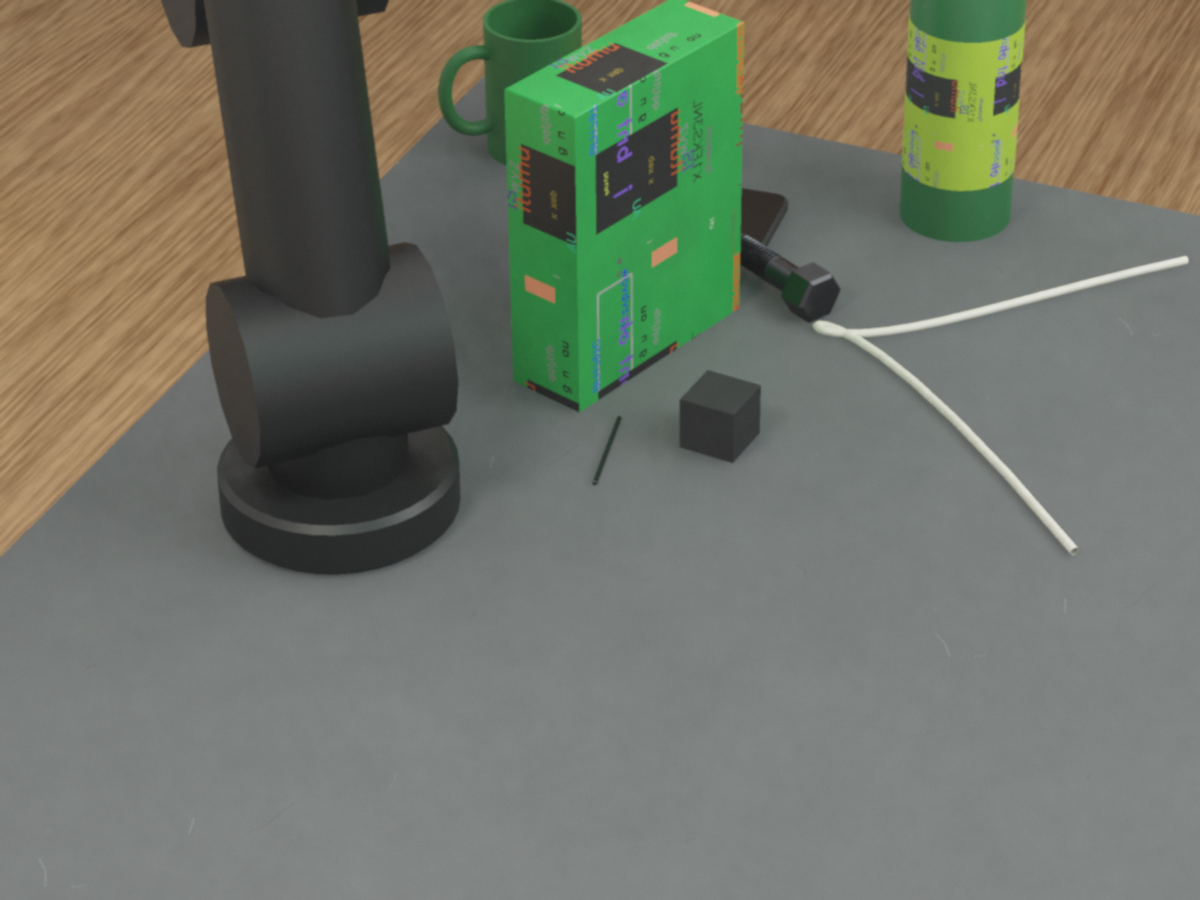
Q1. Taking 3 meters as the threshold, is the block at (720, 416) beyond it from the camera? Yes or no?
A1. No

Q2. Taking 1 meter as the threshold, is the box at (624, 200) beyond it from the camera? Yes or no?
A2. Yes

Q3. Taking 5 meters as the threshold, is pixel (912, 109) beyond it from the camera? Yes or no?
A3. No

